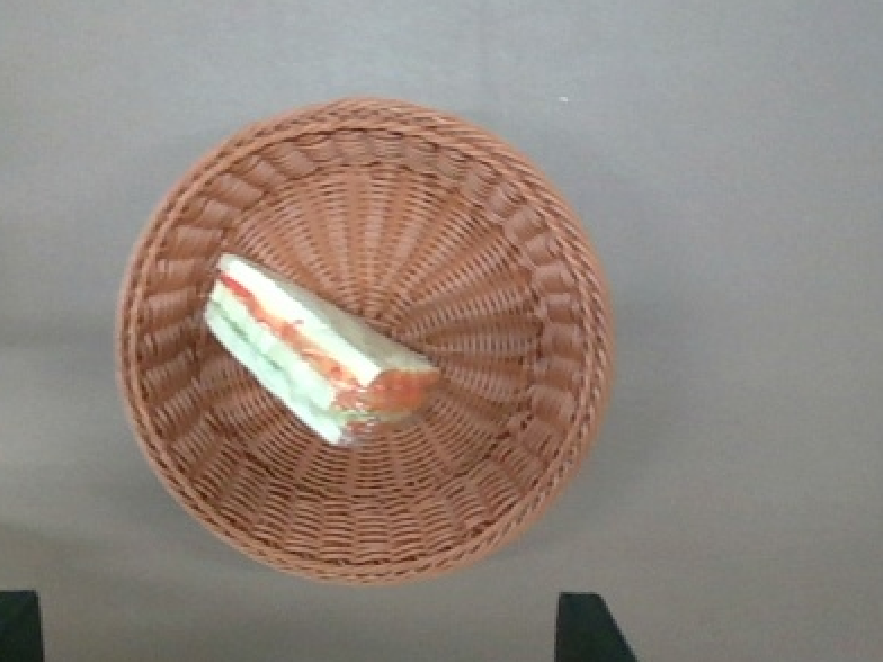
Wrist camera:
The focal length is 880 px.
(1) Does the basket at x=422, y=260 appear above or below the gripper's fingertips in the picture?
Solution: Above
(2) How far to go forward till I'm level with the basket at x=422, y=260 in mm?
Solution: 391 mm
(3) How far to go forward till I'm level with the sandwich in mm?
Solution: 303 mm
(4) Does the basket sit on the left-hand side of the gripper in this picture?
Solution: No
